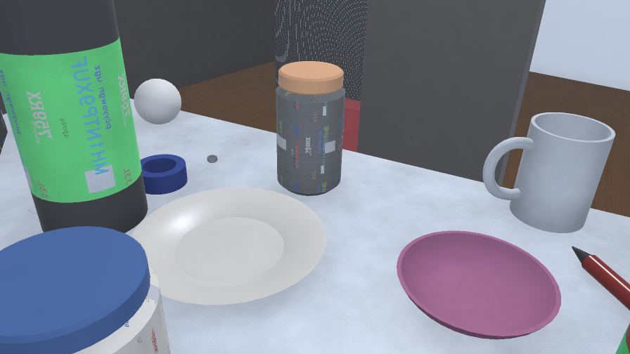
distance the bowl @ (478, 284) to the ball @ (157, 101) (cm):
41.8
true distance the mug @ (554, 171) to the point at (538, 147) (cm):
2.3
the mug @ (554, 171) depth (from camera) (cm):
40.5
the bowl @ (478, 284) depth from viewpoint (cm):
36.0
